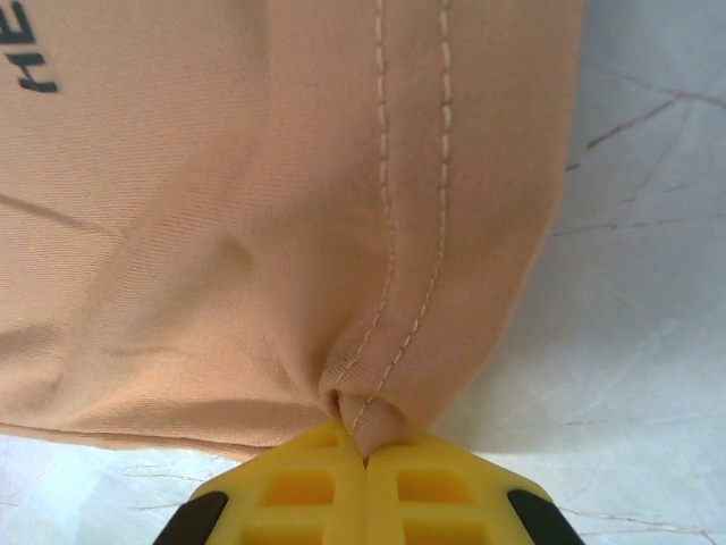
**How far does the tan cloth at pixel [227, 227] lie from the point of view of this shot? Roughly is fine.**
Roughly 7 cm.

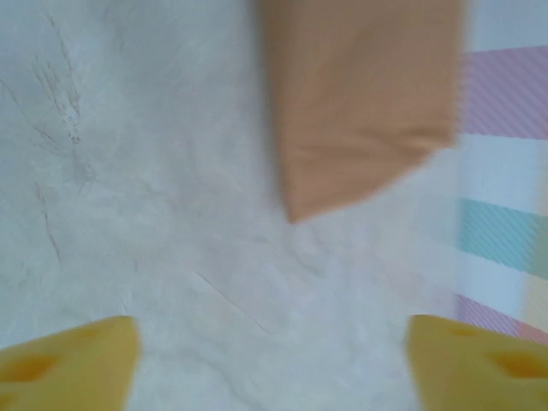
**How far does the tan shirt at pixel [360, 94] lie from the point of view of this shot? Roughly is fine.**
Roughly 24 cm.

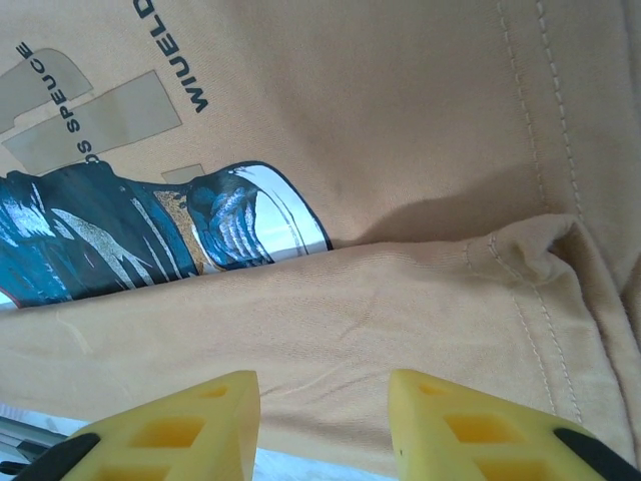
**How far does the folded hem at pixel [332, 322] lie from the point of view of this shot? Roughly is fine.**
Roughly 15 cm.

